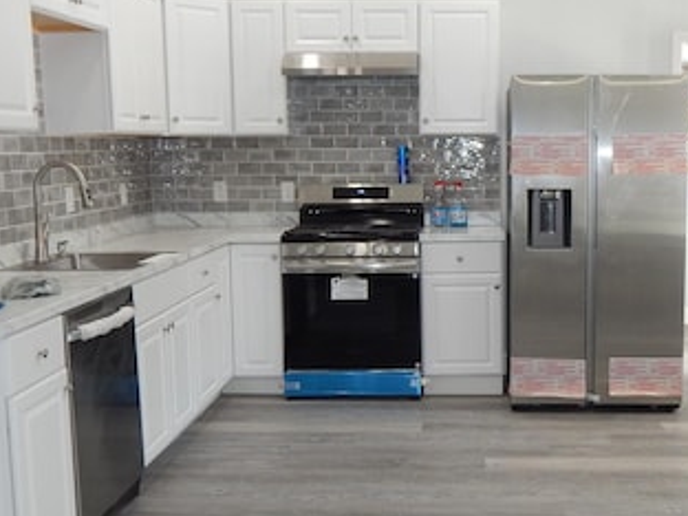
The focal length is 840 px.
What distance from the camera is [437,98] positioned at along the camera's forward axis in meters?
5.00

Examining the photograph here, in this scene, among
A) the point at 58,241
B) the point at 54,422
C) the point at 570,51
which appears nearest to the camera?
the point at 54,422

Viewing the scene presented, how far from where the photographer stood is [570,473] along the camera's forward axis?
3687mm

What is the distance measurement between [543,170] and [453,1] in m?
1.18

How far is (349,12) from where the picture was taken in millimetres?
5022

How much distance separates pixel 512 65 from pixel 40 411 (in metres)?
3.59

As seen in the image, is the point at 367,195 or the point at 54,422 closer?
the point at 54,422

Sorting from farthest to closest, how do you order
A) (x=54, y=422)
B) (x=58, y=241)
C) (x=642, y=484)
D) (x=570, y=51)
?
(x=570, y=51) → (x=58, y=241) → (x=642, y=484) → (x=54, y=422)

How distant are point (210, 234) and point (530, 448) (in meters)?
2.22

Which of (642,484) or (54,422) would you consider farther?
(642,484)

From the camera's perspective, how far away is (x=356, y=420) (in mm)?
4576

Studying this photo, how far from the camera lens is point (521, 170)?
4506 mm

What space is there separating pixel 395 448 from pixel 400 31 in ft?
7.95

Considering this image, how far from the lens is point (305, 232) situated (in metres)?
4.90

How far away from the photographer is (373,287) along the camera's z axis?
4.79 metres

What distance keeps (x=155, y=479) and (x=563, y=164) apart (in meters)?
2.57

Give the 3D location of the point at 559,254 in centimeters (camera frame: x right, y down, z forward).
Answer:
(118, -2, 452)

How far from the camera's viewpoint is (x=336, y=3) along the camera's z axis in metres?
5.03

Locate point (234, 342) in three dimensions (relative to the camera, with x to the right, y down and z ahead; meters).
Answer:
(-0.61, 0.49, 5.02)

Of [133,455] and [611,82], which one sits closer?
[133,455]

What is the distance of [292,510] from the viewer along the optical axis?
11.4 feet

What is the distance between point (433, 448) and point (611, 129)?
194 centimetres

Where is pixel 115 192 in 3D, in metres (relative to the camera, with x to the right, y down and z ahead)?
(-1.29, -0.37, 5.12)
